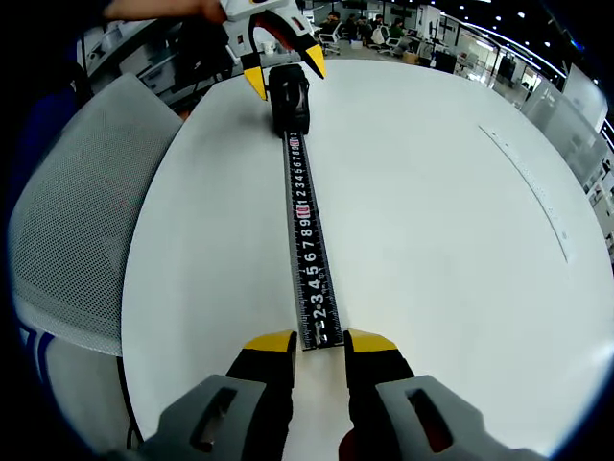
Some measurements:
estimated depth of point (249, 235): 17 centimetres
farthest of point (330, 103) and point (333, 258): Point (330, 103)
point (330, 103) to point (333, 258) dist: 26 centimetres
point (314, 351) depth: 12 centimetres
